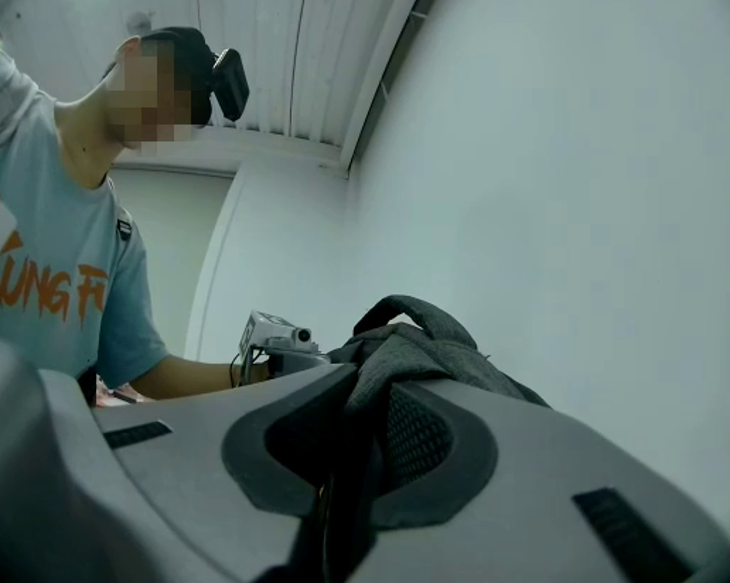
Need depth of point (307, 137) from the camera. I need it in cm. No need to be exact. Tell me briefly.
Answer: Seen from the camera, point (307, 137) lies at a depth of 182 cm.
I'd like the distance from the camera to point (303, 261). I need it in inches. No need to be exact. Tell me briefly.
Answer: Point (303, 261) sits 65 in from the camera.
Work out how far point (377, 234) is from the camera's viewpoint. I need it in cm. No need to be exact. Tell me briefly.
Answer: The estimated depth of point (377, 234) from the camera is 111 cm.
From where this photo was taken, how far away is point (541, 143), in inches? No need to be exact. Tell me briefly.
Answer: The range from the camera to point (541, 143) is 11 in.
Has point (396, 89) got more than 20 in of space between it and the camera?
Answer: yes
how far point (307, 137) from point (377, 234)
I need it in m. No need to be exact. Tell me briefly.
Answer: In the real scene, point (307, 137) and point (377, 234) are separated by 1.58 m, point to point.
